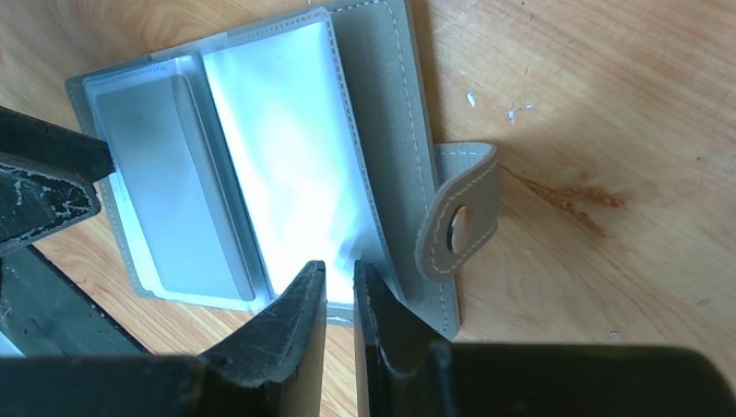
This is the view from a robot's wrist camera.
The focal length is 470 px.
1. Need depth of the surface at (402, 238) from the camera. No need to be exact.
around 14 centimetres
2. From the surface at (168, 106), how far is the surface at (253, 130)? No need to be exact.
around 3 centimetres
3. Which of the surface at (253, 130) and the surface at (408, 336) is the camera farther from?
the surface at (253, 130)
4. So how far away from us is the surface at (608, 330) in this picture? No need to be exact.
around 13 centimetres
